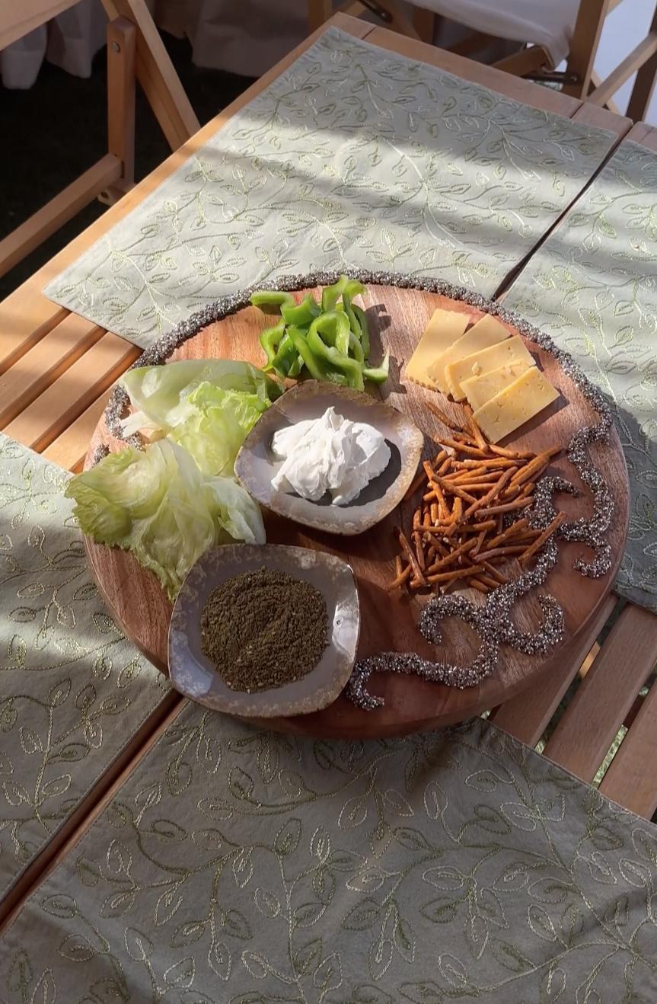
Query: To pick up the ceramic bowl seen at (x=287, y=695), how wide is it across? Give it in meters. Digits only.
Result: 0.122
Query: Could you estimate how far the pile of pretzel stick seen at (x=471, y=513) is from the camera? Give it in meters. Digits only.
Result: 0.899
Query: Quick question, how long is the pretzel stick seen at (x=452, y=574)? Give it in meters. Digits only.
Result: 0.048
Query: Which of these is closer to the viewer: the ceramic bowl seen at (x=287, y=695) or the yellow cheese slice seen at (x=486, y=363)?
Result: ceramic bowl
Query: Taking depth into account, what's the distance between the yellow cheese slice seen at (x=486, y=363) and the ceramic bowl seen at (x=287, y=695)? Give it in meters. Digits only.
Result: 0.299
